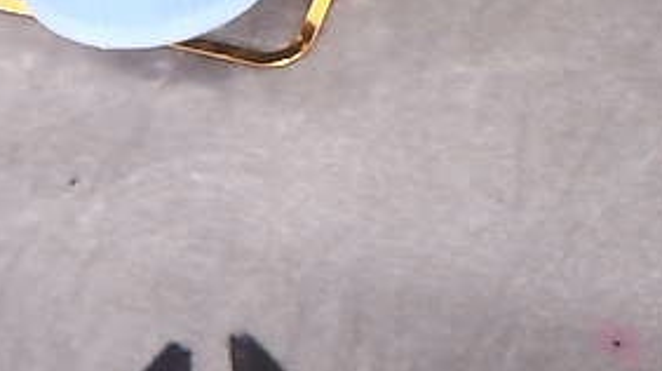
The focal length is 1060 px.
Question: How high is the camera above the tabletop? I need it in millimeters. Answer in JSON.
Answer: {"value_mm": 255}

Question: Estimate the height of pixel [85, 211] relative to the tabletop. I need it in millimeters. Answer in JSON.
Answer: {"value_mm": 0}

